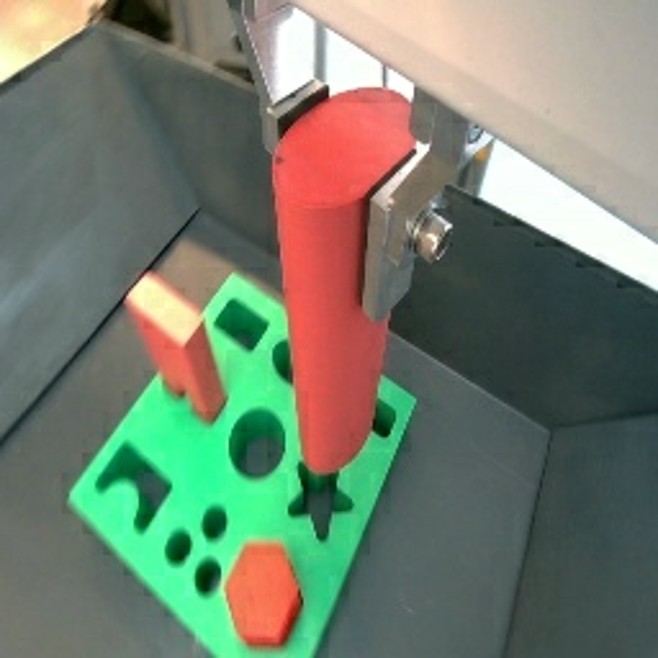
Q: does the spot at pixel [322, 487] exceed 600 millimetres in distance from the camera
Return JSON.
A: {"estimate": false}
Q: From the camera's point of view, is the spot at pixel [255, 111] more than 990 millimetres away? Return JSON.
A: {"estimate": false}
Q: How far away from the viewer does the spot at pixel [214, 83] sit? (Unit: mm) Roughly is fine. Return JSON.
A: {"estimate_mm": 453}
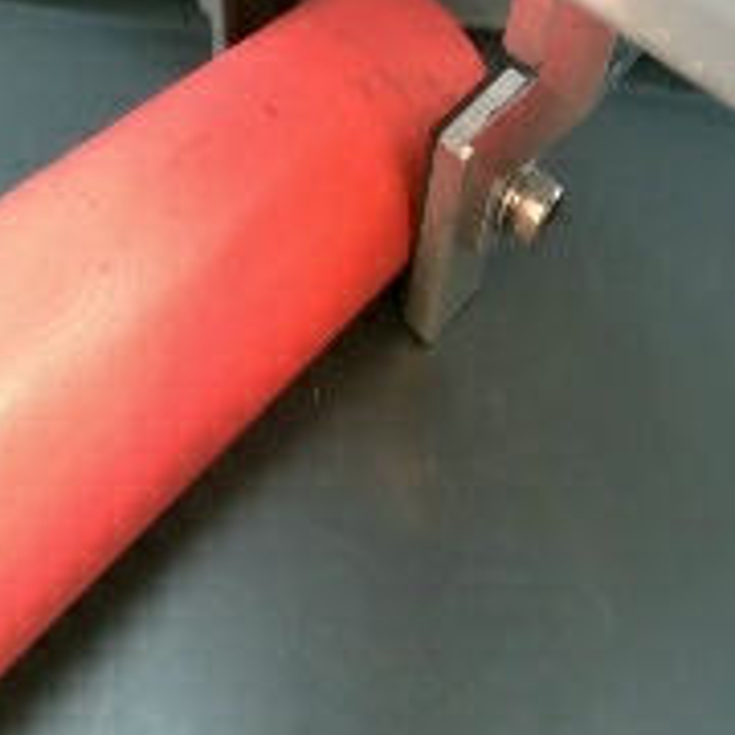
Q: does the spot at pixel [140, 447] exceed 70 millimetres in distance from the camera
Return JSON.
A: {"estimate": true}
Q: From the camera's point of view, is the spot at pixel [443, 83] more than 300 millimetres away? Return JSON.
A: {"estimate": false}
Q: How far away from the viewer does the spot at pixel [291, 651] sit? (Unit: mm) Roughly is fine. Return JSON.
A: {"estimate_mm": 105}
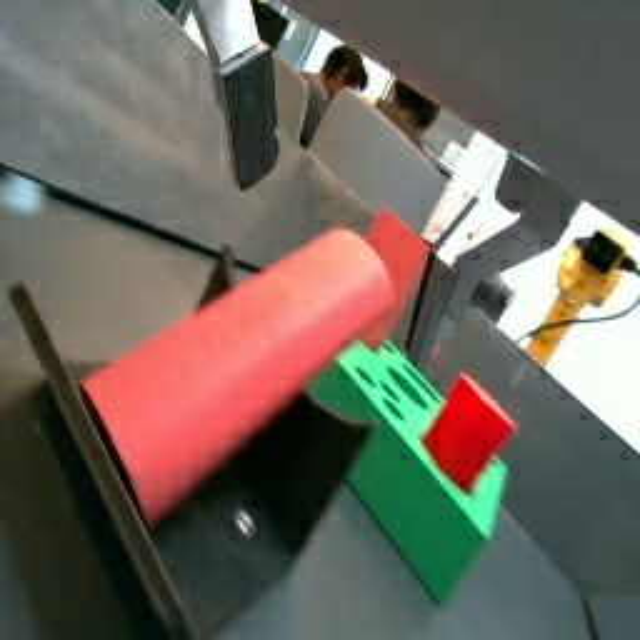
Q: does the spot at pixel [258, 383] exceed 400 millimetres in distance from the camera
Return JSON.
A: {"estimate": false}
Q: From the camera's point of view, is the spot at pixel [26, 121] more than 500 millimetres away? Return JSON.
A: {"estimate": false}
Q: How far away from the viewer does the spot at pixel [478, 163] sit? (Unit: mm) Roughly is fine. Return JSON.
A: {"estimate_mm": 626}
